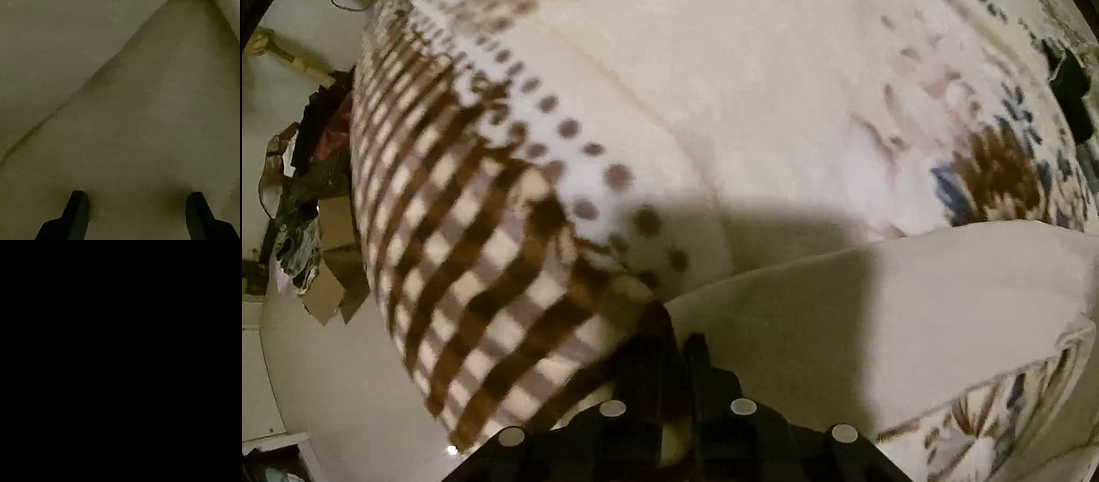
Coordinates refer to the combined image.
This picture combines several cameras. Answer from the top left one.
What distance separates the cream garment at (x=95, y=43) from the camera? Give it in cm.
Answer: 10.9 cm
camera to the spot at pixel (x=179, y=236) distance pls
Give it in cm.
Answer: 11.5 cm
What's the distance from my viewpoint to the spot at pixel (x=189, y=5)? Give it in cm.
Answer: 11.5 cm
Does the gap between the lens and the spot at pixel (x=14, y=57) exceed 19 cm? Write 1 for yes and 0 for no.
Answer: 0
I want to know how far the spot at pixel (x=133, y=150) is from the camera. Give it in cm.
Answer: 11.4 cm
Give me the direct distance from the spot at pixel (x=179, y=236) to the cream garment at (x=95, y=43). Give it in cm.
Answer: 9.5 cm
